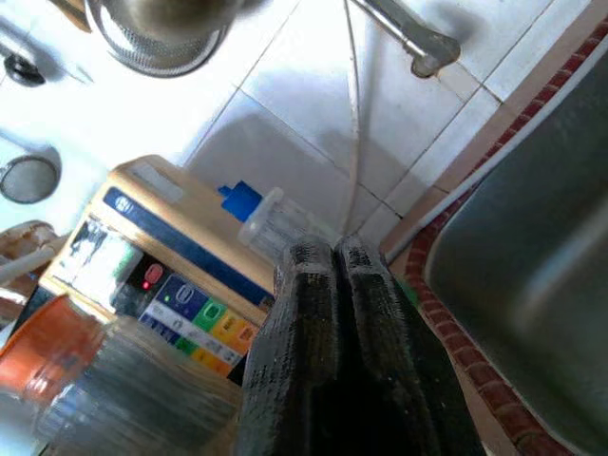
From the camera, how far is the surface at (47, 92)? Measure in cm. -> About 47.5 cm.
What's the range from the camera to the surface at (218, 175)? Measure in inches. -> The surface at (218, 175) sits about 19.7 in away.
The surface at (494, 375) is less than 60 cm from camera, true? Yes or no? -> yes
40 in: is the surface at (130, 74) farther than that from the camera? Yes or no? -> no
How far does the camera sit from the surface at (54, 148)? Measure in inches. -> Approximately 19.3 in.
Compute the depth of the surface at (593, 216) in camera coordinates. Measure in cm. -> Roughly 41.5 cm from the viewpoint.
